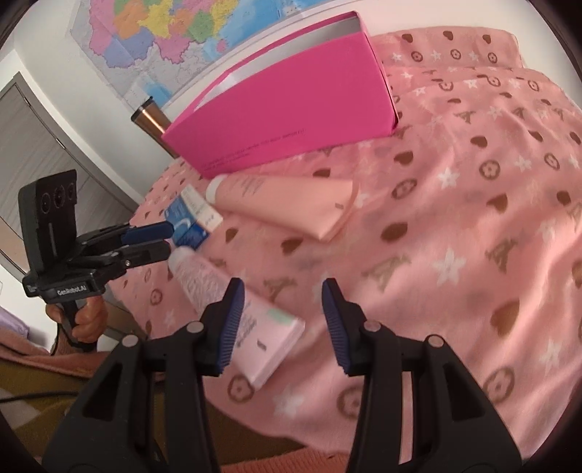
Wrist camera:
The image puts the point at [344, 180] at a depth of 177 millimeters.
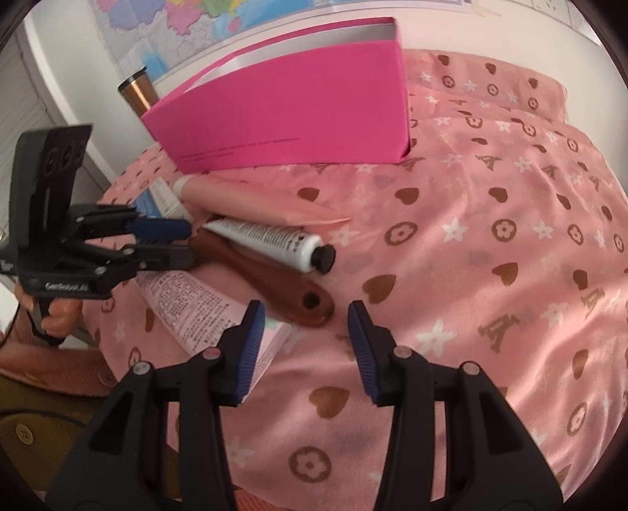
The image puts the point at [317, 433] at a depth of 91 millimeters.
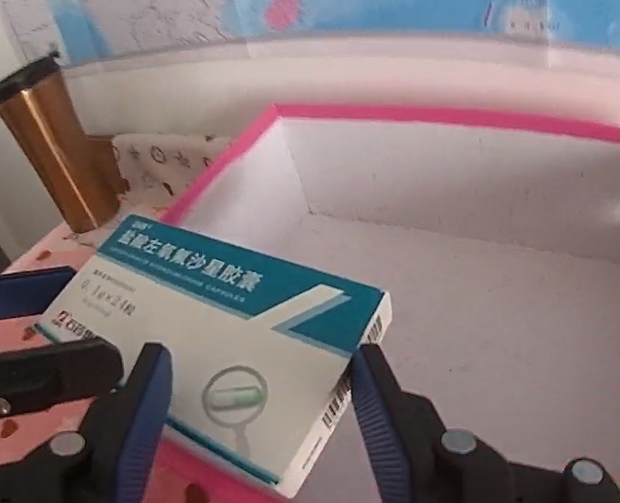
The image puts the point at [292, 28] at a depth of 333 millimeters.
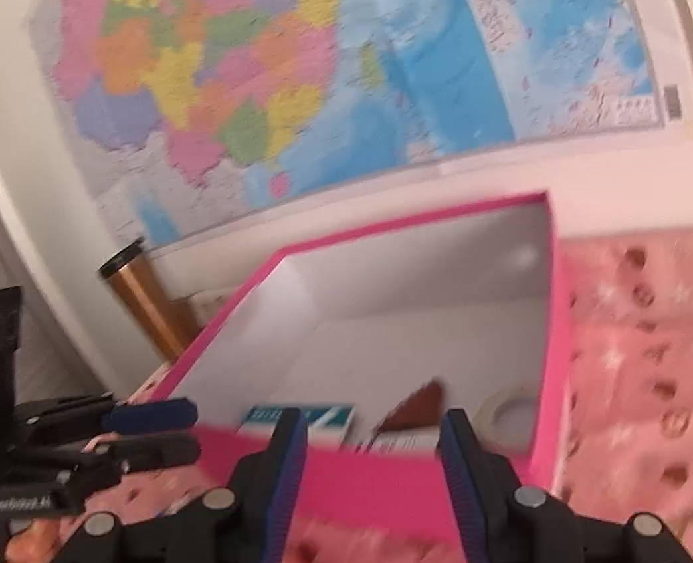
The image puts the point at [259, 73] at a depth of 399 millimeters.
